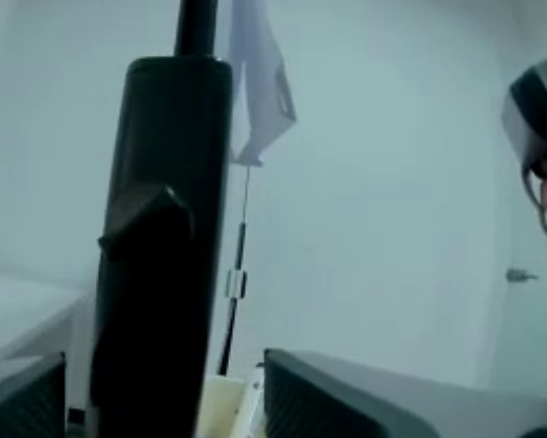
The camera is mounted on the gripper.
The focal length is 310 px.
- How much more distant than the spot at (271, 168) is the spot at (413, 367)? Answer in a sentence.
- Depth difference is 26 cm.
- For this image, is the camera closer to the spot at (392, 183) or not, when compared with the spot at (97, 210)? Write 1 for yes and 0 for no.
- 0
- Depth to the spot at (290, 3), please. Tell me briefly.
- 163 cm or so.
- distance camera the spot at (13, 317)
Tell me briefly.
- About 71 cm.
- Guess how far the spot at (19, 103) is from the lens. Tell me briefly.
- Depth: 112 cm.
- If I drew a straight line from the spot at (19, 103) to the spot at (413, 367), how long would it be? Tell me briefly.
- Close to 256 cm.
